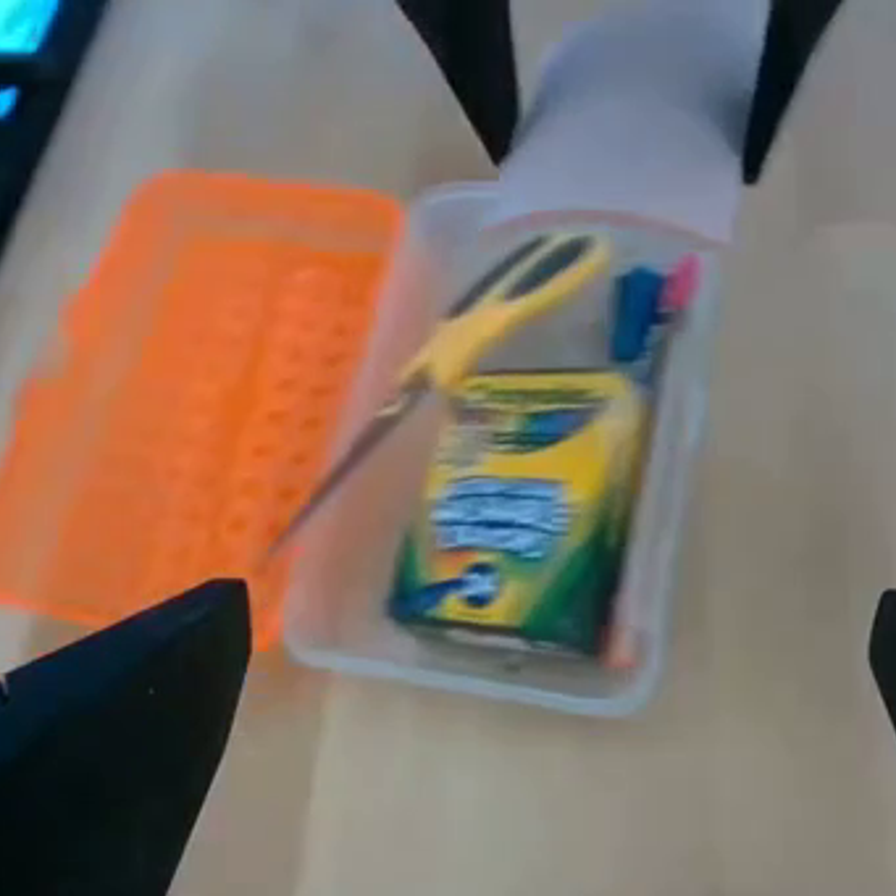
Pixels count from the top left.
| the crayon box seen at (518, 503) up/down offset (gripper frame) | 5 centimeters down |
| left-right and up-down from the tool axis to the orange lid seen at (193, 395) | 14 centimeters left, 4 centimeters down |
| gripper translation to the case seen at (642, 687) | 4 centimeters right, 11 centimeters down, 16 centimeters forward |
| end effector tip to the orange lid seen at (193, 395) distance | 32 centimeters |
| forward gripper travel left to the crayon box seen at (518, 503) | 18 centimeters |
